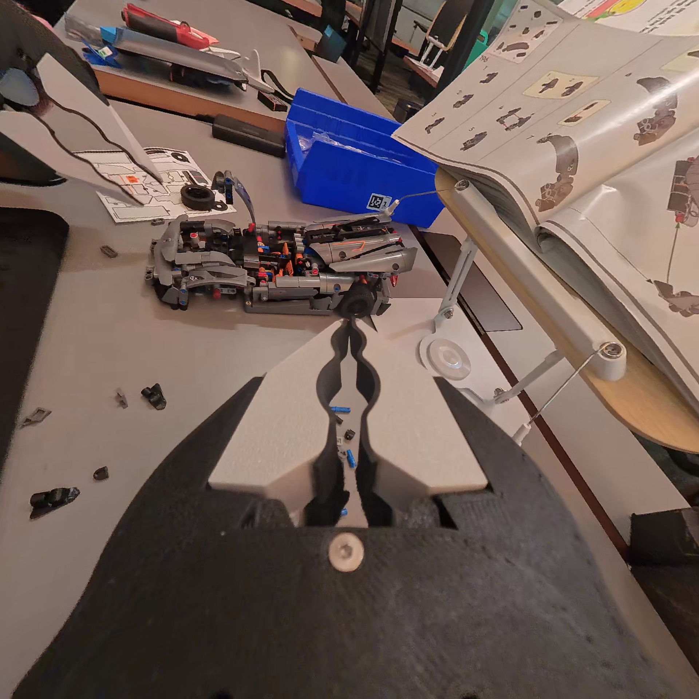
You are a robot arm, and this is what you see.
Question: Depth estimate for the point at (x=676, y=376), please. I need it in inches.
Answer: 6.8 in

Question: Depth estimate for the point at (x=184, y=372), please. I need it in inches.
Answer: 10.7 in

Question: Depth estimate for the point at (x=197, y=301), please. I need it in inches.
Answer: 12.7 in

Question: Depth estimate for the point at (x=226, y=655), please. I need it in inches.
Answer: 1.5 in

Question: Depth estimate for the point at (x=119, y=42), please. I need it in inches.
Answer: 18.7 in

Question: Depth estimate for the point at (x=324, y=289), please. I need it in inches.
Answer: 13.0 in

